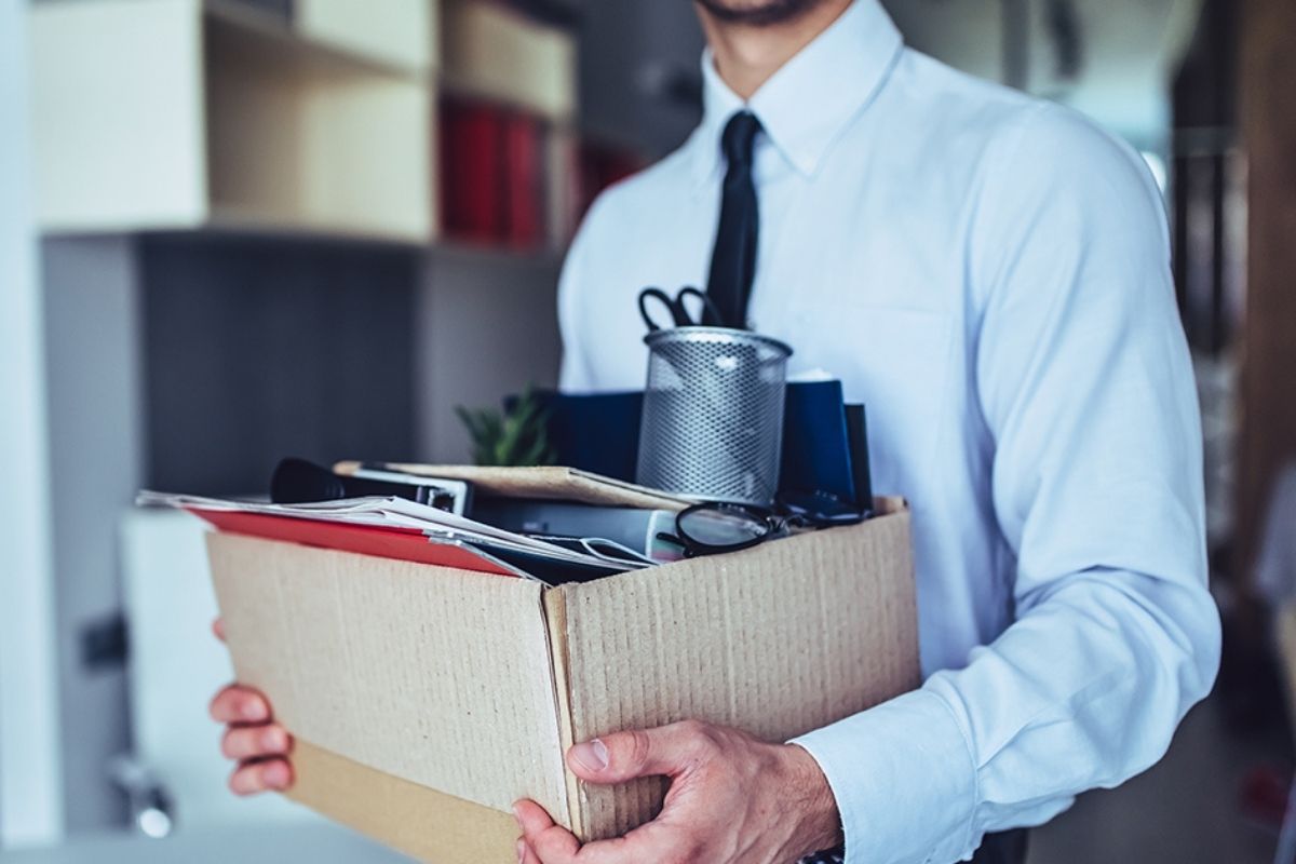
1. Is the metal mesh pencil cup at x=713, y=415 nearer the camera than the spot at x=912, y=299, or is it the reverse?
the metal mesh pencil cup at x=713, y=415
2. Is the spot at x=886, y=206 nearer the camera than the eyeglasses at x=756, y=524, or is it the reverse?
the eyeglasses at x=756, y=524
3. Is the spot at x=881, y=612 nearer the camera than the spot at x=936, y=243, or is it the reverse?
the spot at x=881, y=612
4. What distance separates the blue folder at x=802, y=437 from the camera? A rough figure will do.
114 cm
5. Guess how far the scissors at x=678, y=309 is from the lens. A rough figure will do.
118 cm
